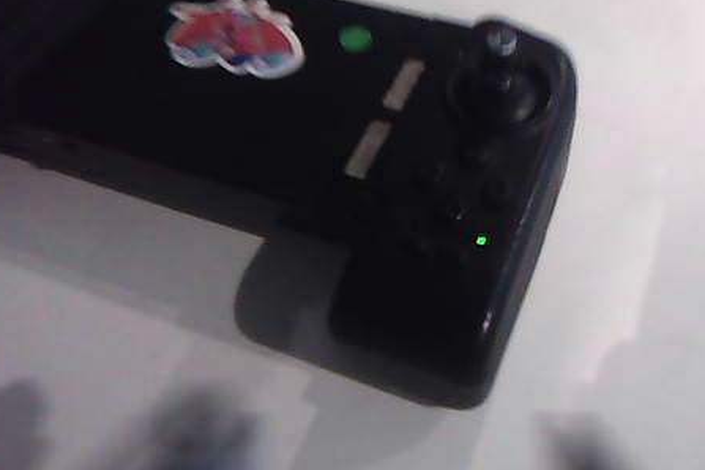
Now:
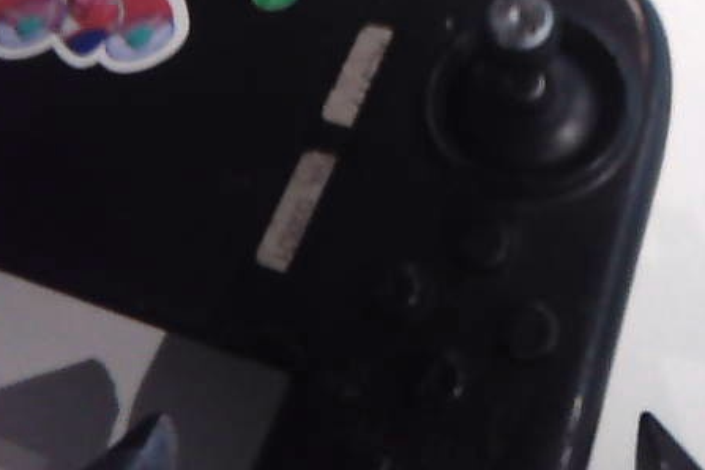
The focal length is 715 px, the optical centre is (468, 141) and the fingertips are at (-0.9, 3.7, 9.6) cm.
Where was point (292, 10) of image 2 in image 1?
[365, 51]
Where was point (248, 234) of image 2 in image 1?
[338, 161]
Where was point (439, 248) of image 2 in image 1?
[452, 157]
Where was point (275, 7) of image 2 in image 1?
[355, 49]
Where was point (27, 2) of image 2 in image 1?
[198, 35]
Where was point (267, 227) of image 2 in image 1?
[350, 158]
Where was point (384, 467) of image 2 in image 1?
[423, 244]
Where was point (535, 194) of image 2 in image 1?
[503, 134]
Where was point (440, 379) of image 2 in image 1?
[451, 209]
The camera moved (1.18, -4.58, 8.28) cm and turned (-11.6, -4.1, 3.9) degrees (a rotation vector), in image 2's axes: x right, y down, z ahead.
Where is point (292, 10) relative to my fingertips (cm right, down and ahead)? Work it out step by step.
In image 1: (365, 51)
Lens distortion: small
With the camera's turn undone = (365, 51) rotated by (11.6, 4.1, -3.9) degrees = (402, -95)
Shift in x = 402 − 292 = 110 px
Pixels from centre = 402 − 468 = -66 px
Depth = (focal length × move right − pixels from centre × move ahead) ÷ shift = (715 × 1.18 − (-66) × 8.28) ÷ 110 = (843.7 − (-546.48)) ÷ 110 = 1390.18 ÷ 110 = 12.6 cm
Right of the camera = (x − centre x) × depth ÷ focal length = (292 − 468) × 12.6 ÷ 715 = -3.1 cm
Down from the camera = (y − centre y) × depth ÷ focal length = (10 − 141) × 12.6 ÷ 715 = -2.3 cm
Offset = (right, down, depth) − fingertips = (-3.1, -2.3, 12.6) − (-0.9, 3.7, 9.6) = (-2.2, -6.0, 3.0) cm
Between the fingers? no
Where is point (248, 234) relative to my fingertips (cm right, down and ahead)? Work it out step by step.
In image 1: (338, 161)
Lens distortion: small
With the camera's turn undone = (338, 161) rotated by (11.6, 4.1, -3.9) degrees = (386, 23)
Shift in y = 23 − 234 = -211 px
Pixels from centre = 23 − 141 = -118 px
Depth = (focal length × move down − pixels from centre × move ahead) ÷ shift = (715 × (-4.58) − (-118) × 8.28) ÷ (-211) = (-3274.7 − (-977.04)) ÷ (-211) = -2297.66 ÷ (-211) = 10.9 cm
Right of the camera = (x − centre x) × depth ÷ focal length = (248 − 468) × 10.9 ÷ 715 = -3.4 cm
Down from the camera = (y − centre y) × depth ÷ focal length = (234 − 141) × 10.9 ÷ 715 = 1.4 cm
Offset = (right, down, depth) − fingertips = (-3.4, 1.4, 10.9) − (-0.9, 3.7, 9.6) = (-2.5, -2.3, 1.3) cm
Between the fingers? no
